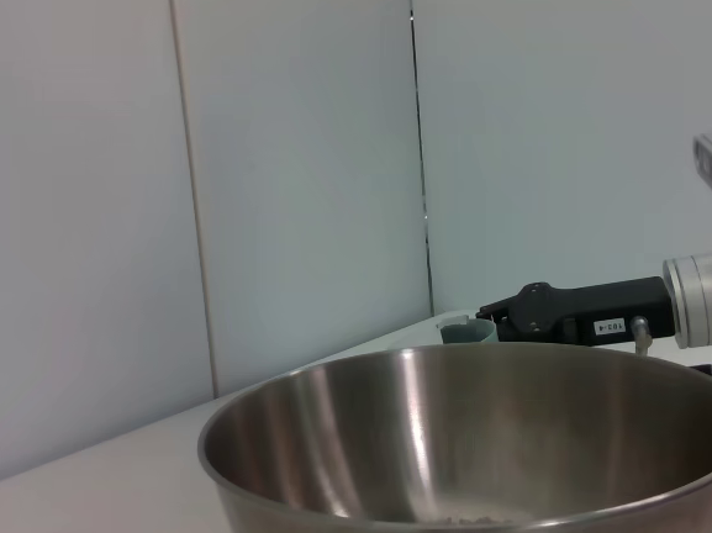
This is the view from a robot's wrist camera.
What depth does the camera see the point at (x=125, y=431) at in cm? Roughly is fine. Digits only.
61
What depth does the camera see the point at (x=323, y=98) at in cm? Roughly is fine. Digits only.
81
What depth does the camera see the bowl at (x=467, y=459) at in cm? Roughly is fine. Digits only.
38
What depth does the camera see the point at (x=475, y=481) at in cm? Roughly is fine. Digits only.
38
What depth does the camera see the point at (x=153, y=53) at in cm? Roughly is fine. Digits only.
63
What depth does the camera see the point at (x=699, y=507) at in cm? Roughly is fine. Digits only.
23
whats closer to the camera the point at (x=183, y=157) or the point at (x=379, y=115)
point at (x=183, y=157)
